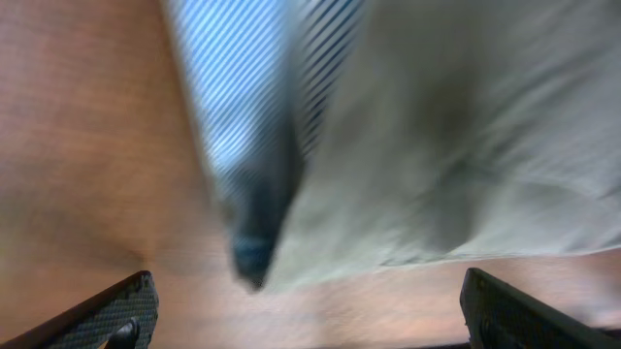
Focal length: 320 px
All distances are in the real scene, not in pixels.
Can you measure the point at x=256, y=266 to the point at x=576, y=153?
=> around 11.4 cm
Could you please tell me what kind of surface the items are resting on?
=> A brown, wood-like tabletop
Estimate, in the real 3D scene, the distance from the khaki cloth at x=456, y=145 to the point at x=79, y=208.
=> around 10.3 cm
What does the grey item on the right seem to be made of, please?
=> Soft fabric
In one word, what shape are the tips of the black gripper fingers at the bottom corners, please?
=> Pointed
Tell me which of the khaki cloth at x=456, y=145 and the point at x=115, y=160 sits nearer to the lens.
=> the point at x=115, y=160
